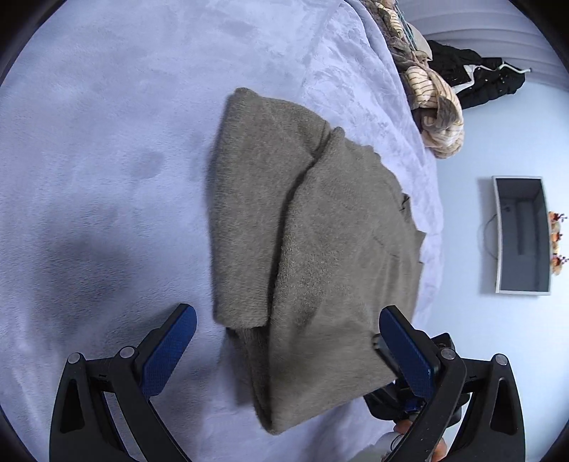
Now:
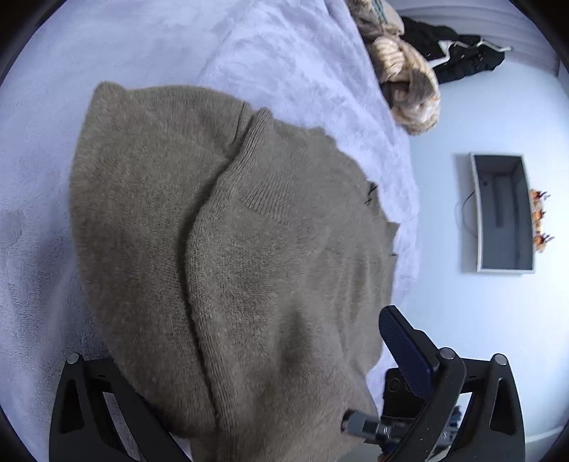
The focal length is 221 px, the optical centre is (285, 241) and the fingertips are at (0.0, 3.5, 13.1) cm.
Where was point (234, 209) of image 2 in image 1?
[318, 192]
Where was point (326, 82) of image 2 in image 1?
[374, 110]
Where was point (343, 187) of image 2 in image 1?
[386, 193]
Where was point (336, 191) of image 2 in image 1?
[382, 195]
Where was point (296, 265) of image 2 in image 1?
[353, 238]
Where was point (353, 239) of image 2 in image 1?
[392, 236]
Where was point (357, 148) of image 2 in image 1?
[395, 165]
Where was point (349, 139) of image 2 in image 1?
[389, 157]
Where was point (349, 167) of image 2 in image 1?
[390, 179]
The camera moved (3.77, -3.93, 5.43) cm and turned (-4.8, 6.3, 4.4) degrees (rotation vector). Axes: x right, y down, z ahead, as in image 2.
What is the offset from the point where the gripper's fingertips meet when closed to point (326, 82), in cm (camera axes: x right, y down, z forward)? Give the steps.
Same point in image 1: (374, 110)
Lens distortion: too large to triangulate
Estimated depth ≈ 20.5 cm
Right of the camera ≈ 4.7 cm
Down from the camera ≈ -18.4 cm
Offset = (right, down, depth) - fingertips = (4.7, -18.4, 20.5) - (0.0, 3.5, 13.1) = (4.7, -21.9, 7.4) cm
Between the fingers? no
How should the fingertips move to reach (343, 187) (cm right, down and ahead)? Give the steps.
Same point in image 1: (386, 193)
Lens distortion: too large to triangulate
Estimated depth ≈ 23.1 cm
Right of the camera ≈ 6.4 cm
Down from the camera ≈ -5.9 cm
Offset = (right, down, depth) - fingertips = (6.4, -5.9, 23.1) - (0.0, 3.5, 13.1) = (6.4, -9.4, 10.0) cm
Between the fingers? no
